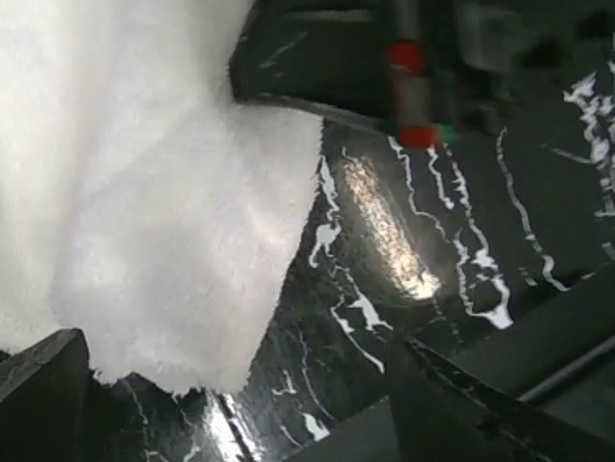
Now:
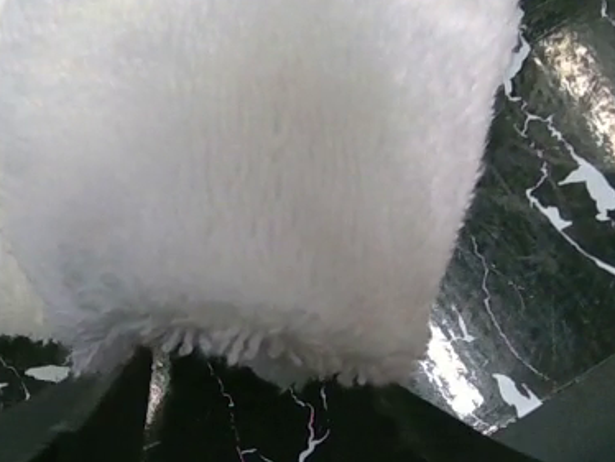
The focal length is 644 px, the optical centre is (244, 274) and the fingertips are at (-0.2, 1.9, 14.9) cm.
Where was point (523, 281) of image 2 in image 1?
[325, 360]
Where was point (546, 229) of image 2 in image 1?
[340, 331]
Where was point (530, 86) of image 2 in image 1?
[338, 250]
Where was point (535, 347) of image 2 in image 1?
[328, 399]
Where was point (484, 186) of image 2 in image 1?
[308, 303]
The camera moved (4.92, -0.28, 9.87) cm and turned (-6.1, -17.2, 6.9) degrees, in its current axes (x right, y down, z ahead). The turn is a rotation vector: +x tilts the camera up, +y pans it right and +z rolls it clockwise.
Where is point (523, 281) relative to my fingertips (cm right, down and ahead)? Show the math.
In image 1: (325, 360)
Lens distortion: small, but there's too little parallax to triangulate reliably
Depth by eye ≈ 16.5 cm
Right of the camera = (x − centre x) × depth / focal length = (523 − 244) × 16.5 / 644 = 7.1 cm
Down from the camera = (y − centre y) × depth / focal length = (281 − 274) × 16.5 / 644 = 0.2 cm
From the fingertips = (right, down, depth) − fingertips = (7.1, 0.2, 16.5) − (-0.2, 1.9, 14.9) = (7.3, -1.7, 1.6) cm
Between the fingers? no
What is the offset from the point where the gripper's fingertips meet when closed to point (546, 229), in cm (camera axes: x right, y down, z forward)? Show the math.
In image 1: (340, 331)
Lens distortion: small
Without the rotation = (340, 331) rotated by (6.1, 17.2, -6.9) degrees = (555, 239)
Shift in y = 239 − 229 = 10 px
Pixels from centre = 239 − 274 = -35 px
Depth = (focal length × move down − pixels from centre × move ahead) / shift = (644 × (-0.28) − (-35) × 9.87) / 10 = (-180.32 − (-345.45)) / 10 = 165.13 / 10 = 16.5 cm
Right of the camera = (x − centre x) × depth / focal length = (546 − 244) × 16.5 / 644 = 7.7 cm
Down from the camera = (y − centre y) × depth / focal length = (229 − 274) × 16.5 / 644 = -1.2 cm
From the fingertips = (right, down, depth) − fingertips = (7.7, -1.2, 16.5) − (-0.2, 1.9, 14.9) = (7.9, -3.1, 1.6) cm
Between the fingers? no
